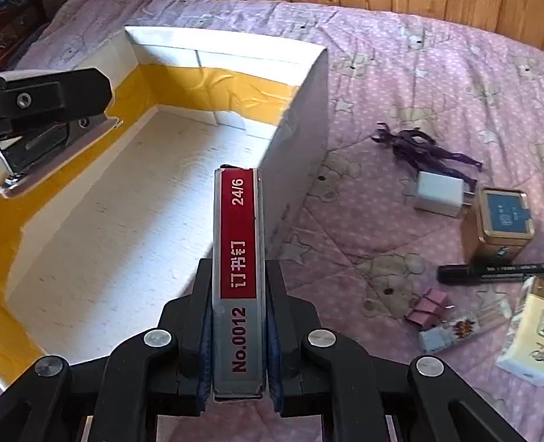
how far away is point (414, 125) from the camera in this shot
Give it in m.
0.358m.
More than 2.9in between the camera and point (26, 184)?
Yep.
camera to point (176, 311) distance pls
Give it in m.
0.093m.
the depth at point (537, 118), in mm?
344mm.
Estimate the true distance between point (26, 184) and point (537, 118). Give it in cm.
50.1cm.
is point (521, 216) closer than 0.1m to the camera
Nope.
